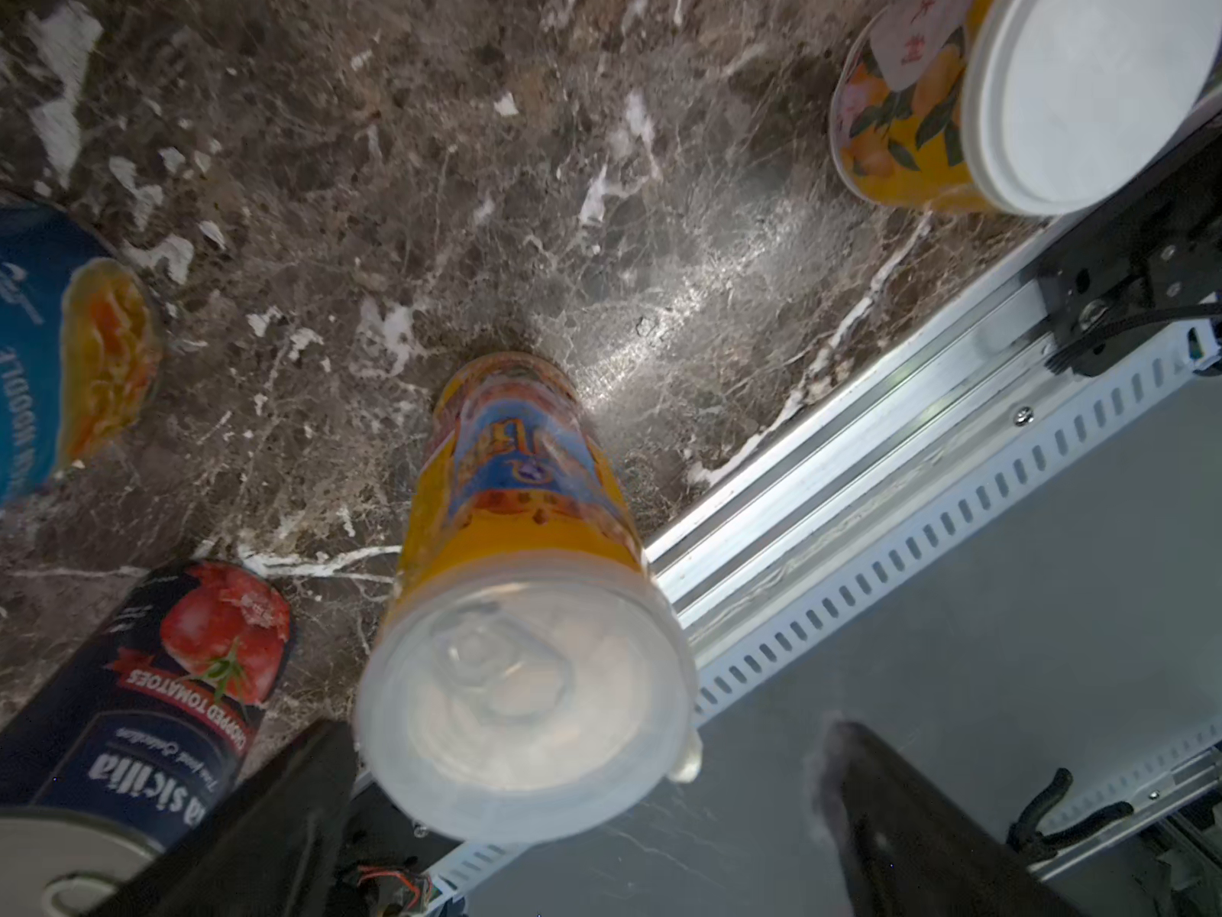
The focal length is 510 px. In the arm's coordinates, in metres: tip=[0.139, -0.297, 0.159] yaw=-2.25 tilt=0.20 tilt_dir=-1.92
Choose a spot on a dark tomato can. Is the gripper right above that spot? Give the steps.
Dark tomato can: at (111, 766)
Where the gripper would land: (580, 712)
Gap right in the image: about -0.133 m
Gap up in the image: about -0.058 m
Image right, in the arm's axes = (cos(yaw), sin(yaw)) = (cos(-2.25), sin(-2.25)) = (-0.628, -0.778)
Image up, in the arm's axes = (-sin(yaw), cos(yaw)) = (0.778, -0.628)
Move = gap right * image right + gap up * image up = -0.133 * (-0.628, -0.778) + (-0.058) * (0.778, -0.628) = (0.038, 0.140) m
Target = tip + move = (0.139, -0.297) + (0.038, 0.140) = (0.177, -0.157) m
Length of the move = sqrt(0.038^2 + 0.140^2) = 0.145 m
Lined up (within 0.02 m)? 0.145 >= 0.02, so no
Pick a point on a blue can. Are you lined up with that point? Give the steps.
Blue can: at (15, 345)
Where the gripper would land: (580, 712)
Gap right in the image: about -0.130 m
Gap up in the image: about 0.057 m
Image right, in the arm's axes = (cos(yaw), sin(yaw)) = (cos(-2.25), sin(-2.25)) = (-0.628, -0.778)
Image up, in the arm's axes = (-sin(yaw), cos(yaw)) = (0.778, -0.628)
Move = gap right * image right + gap up * image up = -0.130 * (-0.628, -0.778) + 0.057 * (0.778, -0.628) = (0.126, 0.065) m
Target = tip + move = (0.139, -0.297) + (0.126, 0.065) = (0.265, -0.232) m
Length of the move = sqrt(0.126^2 + 0.065^2) = 0.142 m
Lined up (within 0.02 m)? 0.142 >= 0.02, so no
